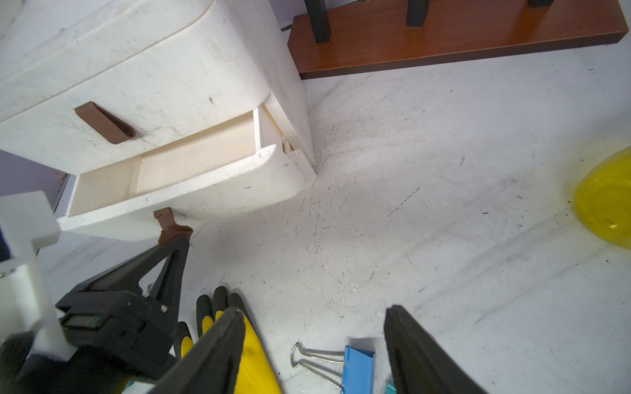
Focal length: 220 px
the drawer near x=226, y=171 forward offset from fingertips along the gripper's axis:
12 cm
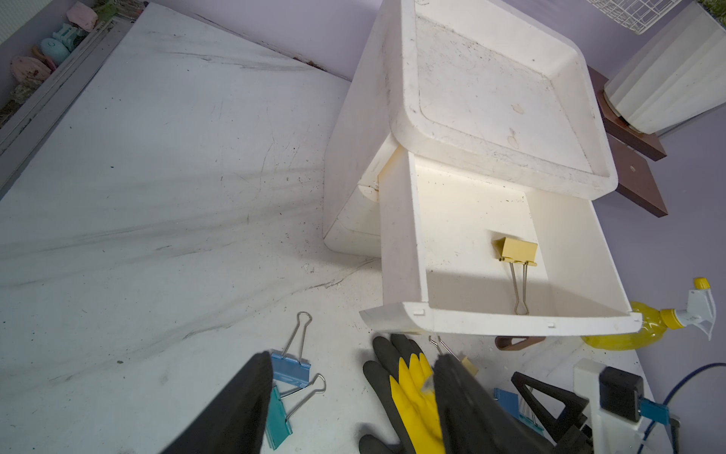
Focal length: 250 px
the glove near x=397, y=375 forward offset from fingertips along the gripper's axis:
15 cm
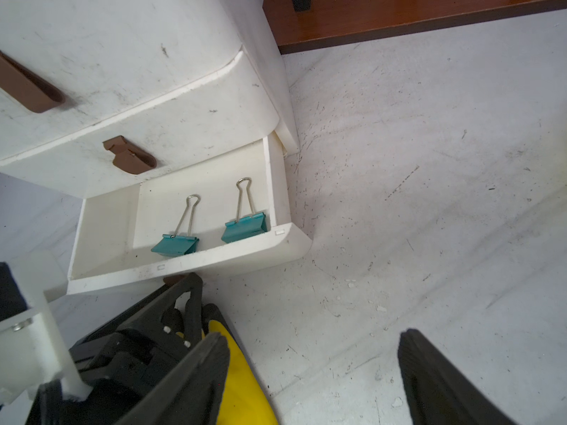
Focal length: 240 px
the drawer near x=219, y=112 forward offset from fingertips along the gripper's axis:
16 cm
